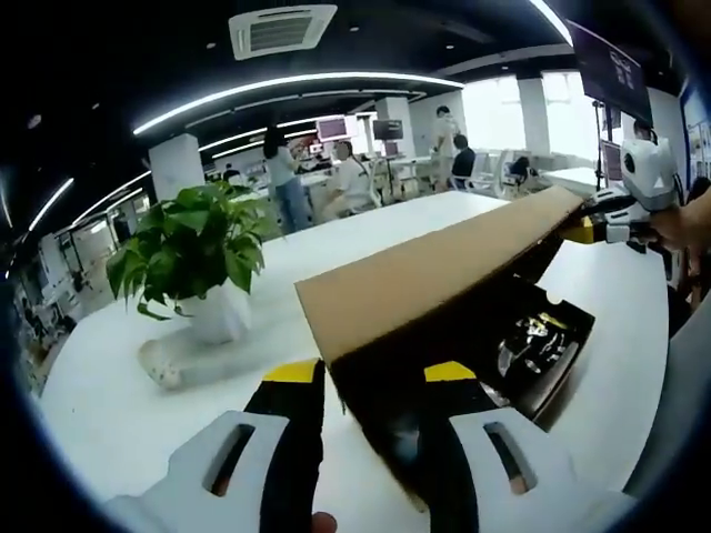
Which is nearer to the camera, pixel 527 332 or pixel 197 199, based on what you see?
pixel 527 332

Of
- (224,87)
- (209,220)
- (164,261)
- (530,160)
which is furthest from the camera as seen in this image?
(530,160)

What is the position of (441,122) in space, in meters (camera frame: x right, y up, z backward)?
(1.172, 2.062, -3.055)

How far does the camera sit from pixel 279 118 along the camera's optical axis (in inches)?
209.53

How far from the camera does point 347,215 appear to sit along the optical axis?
9.311ft

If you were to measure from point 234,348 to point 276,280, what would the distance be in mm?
252

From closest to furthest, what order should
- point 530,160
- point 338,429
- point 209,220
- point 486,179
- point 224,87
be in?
point 338,429, point 209,220, point 486,179, point 224,87, point 530,160

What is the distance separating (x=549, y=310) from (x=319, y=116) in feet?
23.110

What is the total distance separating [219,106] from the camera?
3.364m

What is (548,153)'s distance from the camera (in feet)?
11.207

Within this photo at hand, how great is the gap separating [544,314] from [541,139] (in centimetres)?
534.0

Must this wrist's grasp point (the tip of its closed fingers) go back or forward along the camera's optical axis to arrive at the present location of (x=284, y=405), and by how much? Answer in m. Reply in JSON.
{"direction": "back", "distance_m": 0.057}

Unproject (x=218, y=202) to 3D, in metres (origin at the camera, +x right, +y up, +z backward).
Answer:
(-0.262, 0.097, -0.353)

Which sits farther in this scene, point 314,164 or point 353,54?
point 314,164

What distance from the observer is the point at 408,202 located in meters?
1.117

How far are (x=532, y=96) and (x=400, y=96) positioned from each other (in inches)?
147.54

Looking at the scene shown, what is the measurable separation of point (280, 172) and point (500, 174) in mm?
2360

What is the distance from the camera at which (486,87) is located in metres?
3.956

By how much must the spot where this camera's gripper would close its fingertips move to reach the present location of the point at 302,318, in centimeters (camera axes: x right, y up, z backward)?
(-12.1, -7.0, -32.2)

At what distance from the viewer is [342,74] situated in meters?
3.448

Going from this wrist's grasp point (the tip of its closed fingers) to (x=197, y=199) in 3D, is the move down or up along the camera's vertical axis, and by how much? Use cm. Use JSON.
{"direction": "up", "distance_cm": 13.2}

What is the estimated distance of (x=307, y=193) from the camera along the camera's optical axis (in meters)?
3.024

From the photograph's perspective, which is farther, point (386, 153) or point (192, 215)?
point (386, 153)

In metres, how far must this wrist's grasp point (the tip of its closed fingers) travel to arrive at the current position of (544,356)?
0.228

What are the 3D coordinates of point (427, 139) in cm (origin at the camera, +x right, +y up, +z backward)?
(177.6, 337.5, -599.1)

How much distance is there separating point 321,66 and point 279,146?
267.3cm

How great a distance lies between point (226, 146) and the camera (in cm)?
509.9
